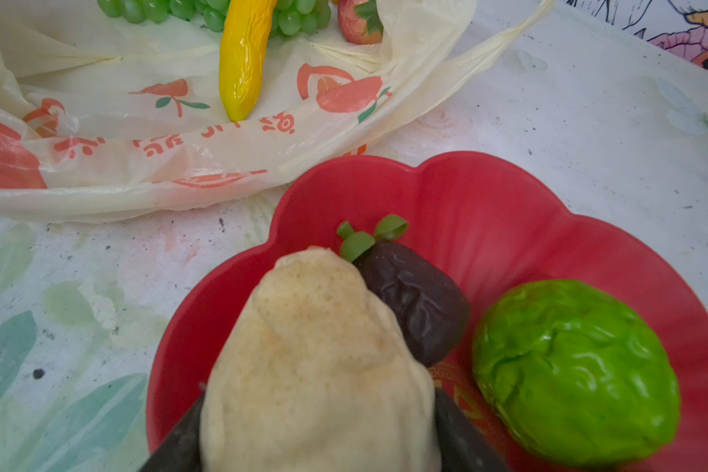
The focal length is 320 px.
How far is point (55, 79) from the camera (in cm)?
22.7
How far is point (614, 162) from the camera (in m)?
0.275
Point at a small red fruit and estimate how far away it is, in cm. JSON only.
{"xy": [359, 20], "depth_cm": 27.2}
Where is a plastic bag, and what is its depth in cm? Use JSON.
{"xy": [49, 112], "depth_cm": 17.6}
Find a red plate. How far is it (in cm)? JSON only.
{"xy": [492, 229], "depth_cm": 18.6}
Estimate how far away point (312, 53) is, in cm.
27.8
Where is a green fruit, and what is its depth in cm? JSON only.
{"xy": [571, 367], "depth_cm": 12.0}
